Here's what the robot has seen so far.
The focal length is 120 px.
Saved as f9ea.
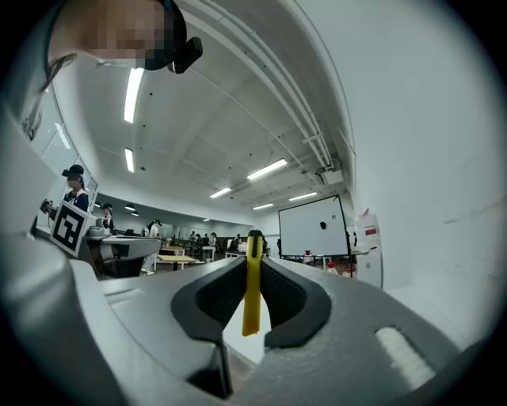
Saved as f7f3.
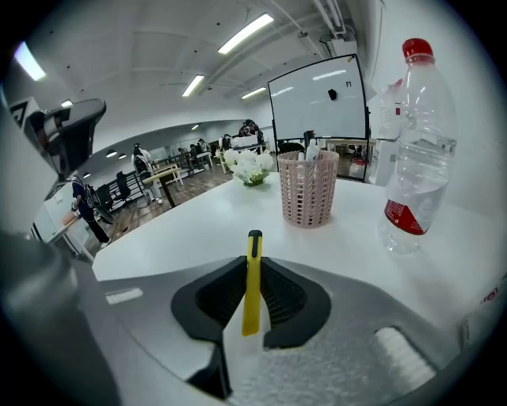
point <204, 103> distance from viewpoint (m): 4.00
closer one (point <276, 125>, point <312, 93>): point <312, 93>
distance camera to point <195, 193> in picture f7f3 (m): 2.72
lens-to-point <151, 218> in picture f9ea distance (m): 5.16
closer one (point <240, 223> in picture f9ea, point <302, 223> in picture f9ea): point <302, 223> in picture f9ea
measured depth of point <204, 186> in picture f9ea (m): 5.58
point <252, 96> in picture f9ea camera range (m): 1.94
